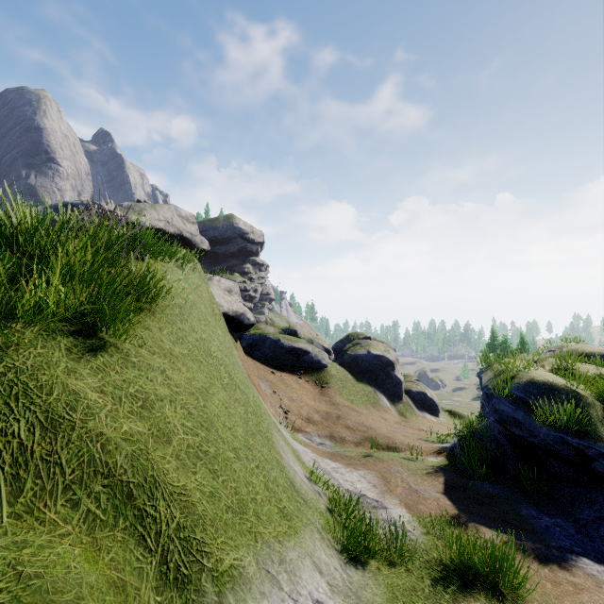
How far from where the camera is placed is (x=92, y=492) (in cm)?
243

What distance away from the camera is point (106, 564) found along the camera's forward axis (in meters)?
2.19

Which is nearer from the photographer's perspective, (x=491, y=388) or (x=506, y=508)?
(x=506, y=508)

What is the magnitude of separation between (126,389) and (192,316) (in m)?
3.47

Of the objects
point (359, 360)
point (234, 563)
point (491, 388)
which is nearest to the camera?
point (234, 563)

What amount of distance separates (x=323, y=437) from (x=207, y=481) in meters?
12.4

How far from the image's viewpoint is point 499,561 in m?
5.08

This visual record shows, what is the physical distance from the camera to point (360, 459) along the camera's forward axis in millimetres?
10375

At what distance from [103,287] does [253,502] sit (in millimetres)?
3180

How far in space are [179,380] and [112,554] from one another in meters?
2.08

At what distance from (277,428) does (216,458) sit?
4571 millimetres

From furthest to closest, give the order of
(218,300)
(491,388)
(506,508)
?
(218,300) > (491,388) > (506,508)

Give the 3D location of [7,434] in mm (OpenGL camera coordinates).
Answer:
(-2241, -1008, -2295)

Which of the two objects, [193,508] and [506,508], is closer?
[193,508]

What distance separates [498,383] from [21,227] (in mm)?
11970

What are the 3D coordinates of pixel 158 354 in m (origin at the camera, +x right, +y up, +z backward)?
(-2.00, -0.73, -4.21)

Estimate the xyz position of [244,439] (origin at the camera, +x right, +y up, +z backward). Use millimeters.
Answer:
(-887, -2133, -4691)

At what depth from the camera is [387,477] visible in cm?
896

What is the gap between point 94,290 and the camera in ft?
13.0

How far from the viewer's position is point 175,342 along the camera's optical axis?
16.3 feet

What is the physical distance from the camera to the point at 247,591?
2740 millimetres

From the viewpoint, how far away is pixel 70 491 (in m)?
2.34

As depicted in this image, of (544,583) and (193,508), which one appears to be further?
(544,583)
